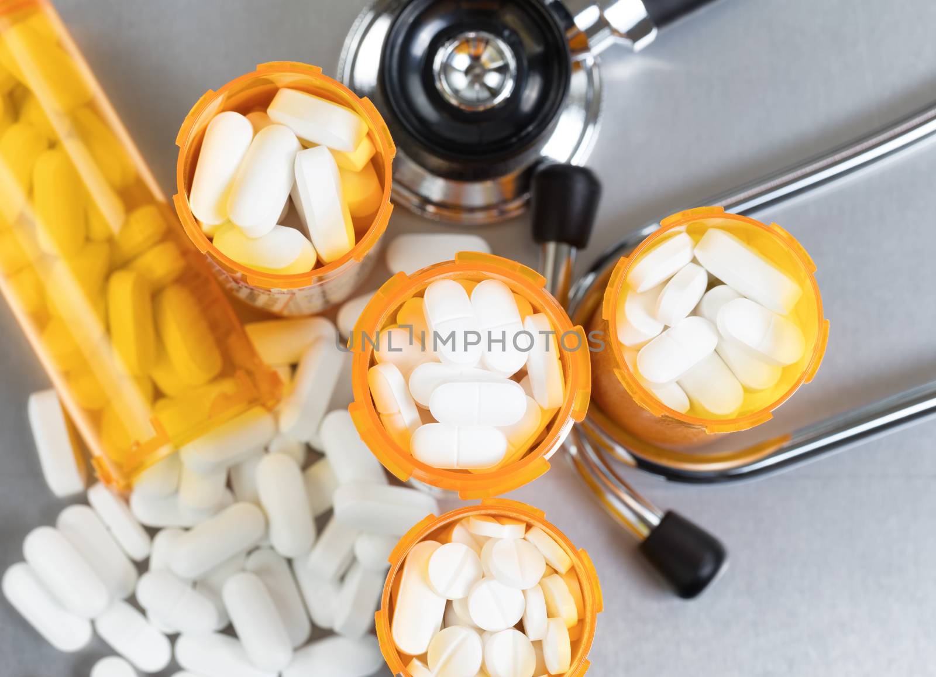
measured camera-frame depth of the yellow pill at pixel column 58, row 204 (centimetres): 19.0
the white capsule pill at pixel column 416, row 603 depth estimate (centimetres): 16.6
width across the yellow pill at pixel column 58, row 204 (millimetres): 9
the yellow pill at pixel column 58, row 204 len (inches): 0.7
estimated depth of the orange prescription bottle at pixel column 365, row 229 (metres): 0.184
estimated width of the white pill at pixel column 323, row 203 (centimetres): 0.7
